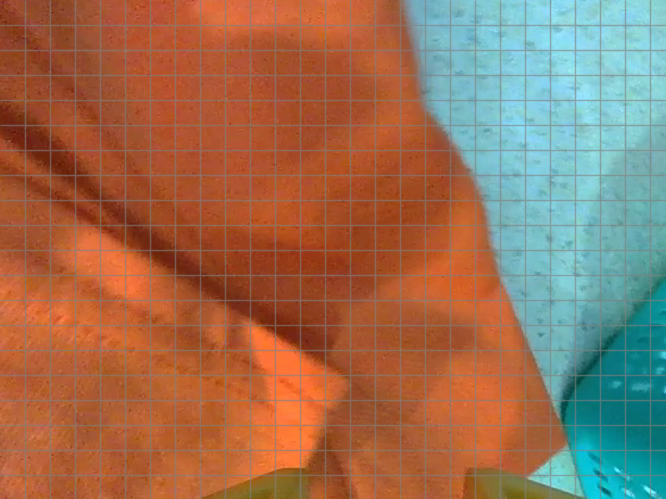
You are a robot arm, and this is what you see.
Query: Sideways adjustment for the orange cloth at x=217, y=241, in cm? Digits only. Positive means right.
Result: -3.9
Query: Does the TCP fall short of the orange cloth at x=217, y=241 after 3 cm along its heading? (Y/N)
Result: Y
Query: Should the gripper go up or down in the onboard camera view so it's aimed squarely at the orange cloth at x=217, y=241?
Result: up
